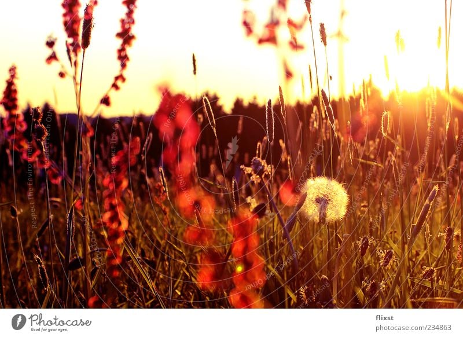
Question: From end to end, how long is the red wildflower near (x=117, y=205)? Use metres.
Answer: 0.121 m, roughly.

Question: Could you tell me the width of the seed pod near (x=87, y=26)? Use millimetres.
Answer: Approximately 9 mm.

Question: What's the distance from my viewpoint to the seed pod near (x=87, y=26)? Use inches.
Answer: It's about 23.2 in away.

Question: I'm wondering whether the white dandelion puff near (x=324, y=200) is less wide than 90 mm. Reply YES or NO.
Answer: YES

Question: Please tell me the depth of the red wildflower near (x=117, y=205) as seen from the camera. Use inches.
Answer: 23.5 in from the camera.

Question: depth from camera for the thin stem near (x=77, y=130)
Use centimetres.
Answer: It's roughly 58.4 cm from the lens.

